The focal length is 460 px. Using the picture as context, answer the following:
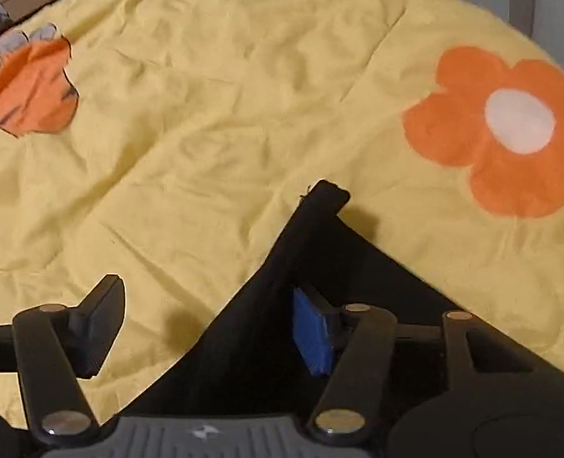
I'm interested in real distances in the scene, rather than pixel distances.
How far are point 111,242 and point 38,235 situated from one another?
0.05 m

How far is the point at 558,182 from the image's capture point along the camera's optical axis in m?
0.16

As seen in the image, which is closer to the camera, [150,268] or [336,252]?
[336,252]

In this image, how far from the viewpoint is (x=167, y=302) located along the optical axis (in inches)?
7.02

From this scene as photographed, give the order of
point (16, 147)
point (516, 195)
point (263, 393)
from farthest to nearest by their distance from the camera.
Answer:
point (16, 147)
point (516, 195)
point (263, 393)

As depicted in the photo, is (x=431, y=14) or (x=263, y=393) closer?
(x=263, y=393)

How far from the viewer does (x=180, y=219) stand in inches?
7.76

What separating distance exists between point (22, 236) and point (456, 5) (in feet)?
0.86

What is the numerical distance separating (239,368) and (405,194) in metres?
0.09

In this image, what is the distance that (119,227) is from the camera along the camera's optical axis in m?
0.20

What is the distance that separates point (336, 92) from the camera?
211 millimetres

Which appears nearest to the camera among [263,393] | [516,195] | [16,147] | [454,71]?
[263,393]

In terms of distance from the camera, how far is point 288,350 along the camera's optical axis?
13.8 centimetres

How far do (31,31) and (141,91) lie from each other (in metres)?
0.20

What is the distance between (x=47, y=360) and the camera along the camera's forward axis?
0.07 m

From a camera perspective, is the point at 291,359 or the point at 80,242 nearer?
the point at 291,359

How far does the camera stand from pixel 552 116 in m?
0.17

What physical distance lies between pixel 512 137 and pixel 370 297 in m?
0.09

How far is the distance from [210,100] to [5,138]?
147mm

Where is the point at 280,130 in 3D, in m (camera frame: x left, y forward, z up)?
(0.000, 0.209, 0.044)

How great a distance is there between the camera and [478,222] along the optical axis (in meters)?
0.16

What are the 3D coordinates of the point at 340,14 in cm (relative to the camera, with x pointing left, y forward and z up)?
(-3.6, 24.1, 11.8)

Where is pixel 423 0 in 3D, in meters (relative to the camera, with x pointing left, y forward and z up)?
(-0.084, 0.231, 0.123)
